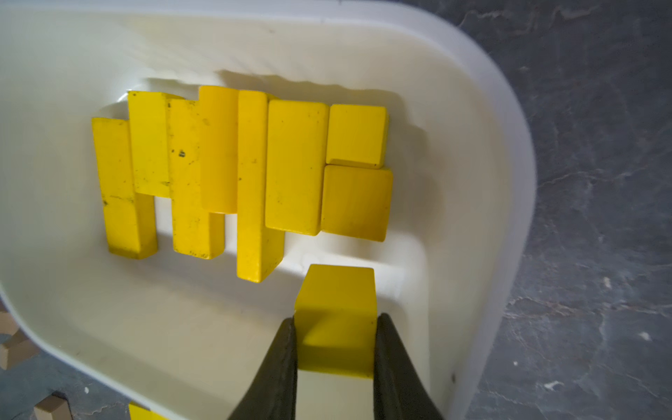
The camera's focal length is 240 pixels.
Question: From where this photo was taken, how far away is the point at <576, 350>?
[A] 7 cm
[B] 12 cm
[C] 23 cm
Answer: [B]

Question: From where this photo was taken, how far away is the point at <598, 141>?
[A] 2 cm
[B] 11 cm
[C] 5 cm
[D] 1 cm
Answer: [B]

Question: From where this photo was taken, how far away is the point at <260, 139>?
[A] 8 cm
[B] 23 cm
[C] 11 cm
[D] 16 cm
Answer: [C]

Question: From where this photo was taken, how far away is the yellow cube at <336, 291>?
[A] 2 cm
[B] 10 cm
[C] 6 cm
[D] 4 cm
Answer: [B]

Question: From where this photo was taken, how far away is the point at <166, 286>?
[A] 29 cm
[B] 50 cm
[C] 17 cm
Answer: [C]

